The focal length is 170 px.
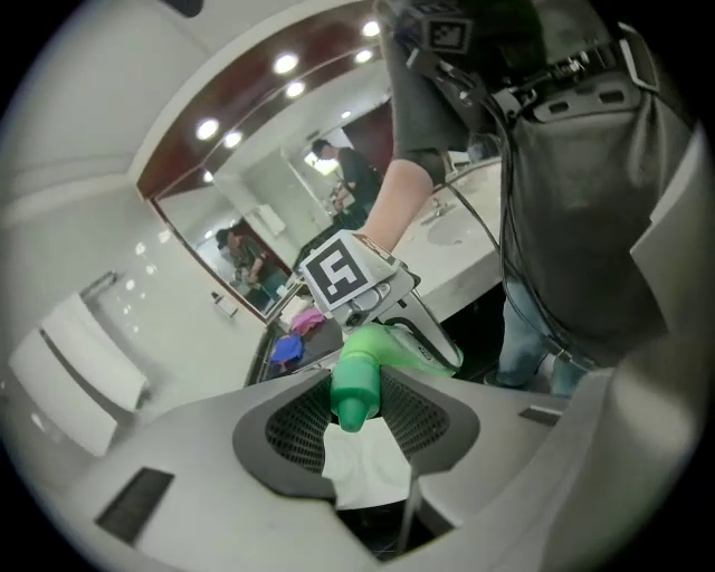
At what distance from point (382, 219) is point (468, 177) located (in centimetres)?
139.4

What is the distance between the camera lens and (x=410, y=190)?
9.64 inches

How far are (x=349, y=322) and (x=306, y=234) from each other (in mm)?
2403

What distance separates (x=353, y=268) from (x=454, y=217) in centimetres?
99.9

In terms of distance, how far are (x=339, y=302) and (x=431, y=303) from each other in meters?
0.580

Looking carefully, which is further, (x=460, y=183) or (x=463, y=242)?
(x=460, y=183)

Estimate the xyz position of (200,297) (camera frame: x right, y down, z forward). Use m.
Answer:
(-0.794, 0.073, 0.692)

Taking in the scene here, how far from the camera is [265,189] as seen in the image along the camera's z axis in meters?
1.968

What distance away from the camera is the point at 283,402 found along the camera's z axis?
0.203 ft

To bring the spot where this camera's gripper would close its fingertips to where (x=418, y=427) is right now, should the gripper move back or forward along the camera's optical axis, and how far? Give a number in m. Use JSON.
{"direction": "back", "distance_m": 0.040}

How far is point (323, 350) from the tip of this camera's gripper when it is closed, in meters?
0.665

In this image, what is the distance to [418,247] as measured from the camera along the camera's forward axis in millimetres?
857

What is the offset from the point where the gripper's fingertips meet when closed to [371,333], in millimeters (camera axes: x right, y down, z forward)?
(6, -12, 27)

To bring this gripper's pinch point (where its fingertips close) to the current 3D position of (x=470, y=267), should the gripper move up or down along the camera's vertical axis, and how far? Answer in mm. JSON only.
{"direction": "up", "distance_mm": 116}

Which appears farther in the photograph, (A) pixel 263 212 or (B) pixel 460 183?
(A) pixel 263 212

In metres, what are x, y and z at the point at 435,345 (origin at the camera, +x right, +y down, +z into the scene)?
(0.081, 0.063, 0.155)

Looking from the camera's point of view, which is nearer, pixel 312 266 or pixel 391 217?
pixel 312 266

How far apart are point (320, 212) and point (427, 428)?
2491 millimetres

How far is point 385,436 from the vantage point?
0.625m

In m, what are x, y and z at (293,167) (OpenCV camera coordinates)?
(-0.811, -1.546, 1.906)

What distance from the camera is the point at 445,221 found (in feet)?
2.913

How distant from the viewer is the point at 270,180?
6.349 feet

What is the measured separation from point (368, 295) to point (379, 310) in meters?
0.021

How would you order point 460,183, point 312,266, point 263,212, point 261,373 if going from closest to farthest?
point 312,266 < point 261,373 < point 460,183 < point 263,212

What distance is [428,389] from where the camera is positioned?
7.2 centimetres

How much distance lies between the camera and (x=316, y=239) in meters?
2.413

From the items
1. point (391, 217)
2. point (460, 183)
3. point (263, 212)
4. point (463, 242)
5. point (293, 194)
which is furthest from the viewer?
point (293, 194)
